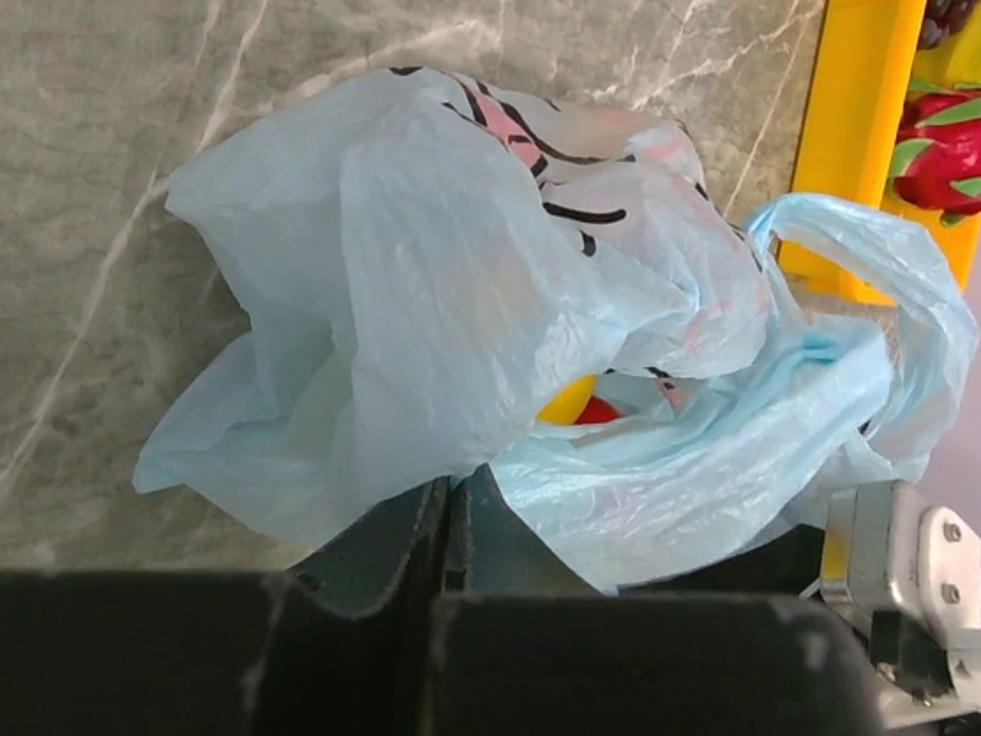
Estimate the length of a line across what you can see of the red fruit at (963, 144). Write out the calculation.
True span ≈ 9.1 cm
Endpoints: (963, 90), (963, 216)
Span in pixels = 216 - 90 = 126 px
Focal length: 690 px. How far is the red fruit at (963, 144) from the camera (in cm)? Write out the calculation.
Depth = focal length × true span / span in pixels = 690 × 9.1 / 126 = 49.8 cm
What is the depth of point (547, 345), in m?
0.13
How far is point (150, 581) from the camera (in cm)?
3.4
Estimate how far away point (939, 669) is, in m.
0.20
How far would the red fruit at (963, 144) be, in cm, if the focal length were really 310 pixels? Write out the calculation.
Depth = focal length × true span / span in pixels = 310 × 9.1 / 126 = 22.4 cm
